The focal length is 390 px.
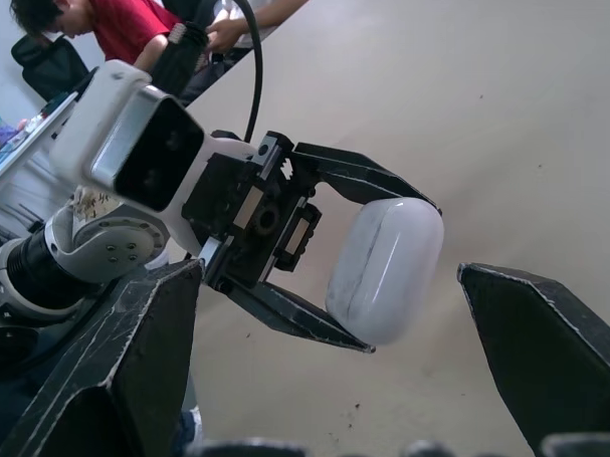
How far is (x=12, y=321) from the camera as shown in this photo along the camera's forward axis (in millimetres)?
255

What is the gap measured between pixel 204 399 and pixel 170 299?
19.5 centimetres

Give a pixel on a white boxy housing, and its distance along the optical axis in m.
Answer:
(125, 141), 0.135 m

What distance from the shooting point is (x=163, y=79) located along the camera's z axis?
15.5 centimetres

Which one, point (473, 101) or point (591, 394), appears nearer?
point (591, 394)

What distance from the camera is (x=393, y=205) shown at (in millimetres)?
130

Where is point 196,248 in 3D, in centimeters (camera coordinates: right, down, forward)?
(-5.3, 1.0, 19.4)

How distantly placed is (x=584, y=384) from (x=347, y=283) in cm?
7.9

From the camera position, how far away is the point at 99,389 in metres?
0.06

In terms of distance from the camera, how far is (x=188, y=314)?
3.45 inches

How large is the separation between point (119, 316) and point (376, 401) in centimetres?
15.0

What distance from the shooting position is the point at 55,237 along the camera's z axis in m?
0.24

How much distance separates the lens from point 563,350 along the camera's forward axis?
66 millimetres

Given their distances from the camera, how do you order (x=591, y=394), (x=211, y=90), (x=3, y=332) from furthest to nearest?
1. (x=211, y=90)
2. (x=3, y=332)
3. (x=591, y=394)

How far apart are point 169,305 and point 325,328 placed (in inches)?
3.00

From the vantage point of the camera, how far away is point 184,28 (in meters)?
0.15

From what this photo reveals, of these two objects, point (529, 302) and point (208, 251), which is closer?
point (529, 302)

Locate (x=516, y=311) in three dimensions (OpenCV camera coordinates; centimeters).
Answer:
(4.3, 1.7, 7.9)
